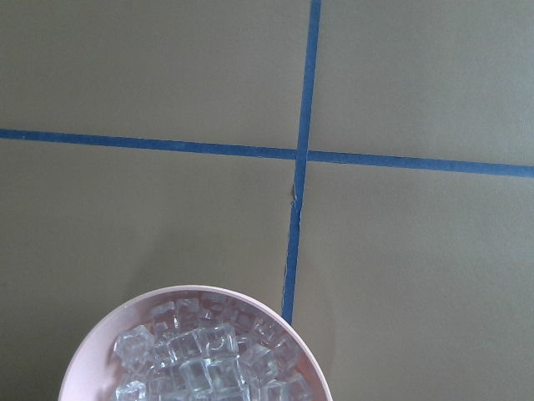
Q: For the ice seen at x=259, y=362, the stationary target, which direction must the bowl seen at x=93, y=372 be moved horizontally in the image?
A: right
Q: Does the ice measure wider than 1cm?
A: yes
